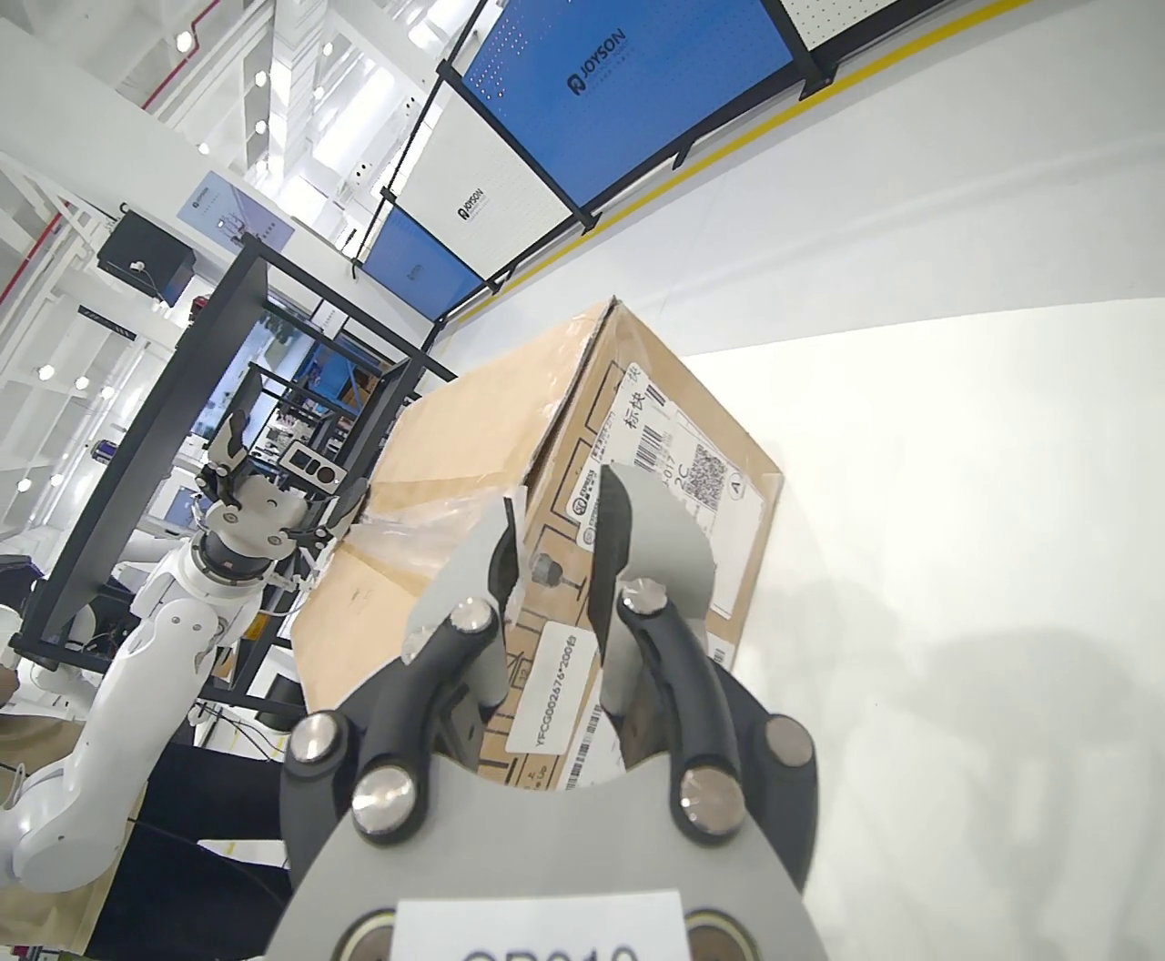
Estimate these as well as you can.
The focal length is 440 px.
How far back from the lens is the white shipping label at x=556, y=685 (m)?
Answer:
Around 0.188 m.
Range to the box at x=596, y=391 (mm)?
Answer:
Around 191 mm.
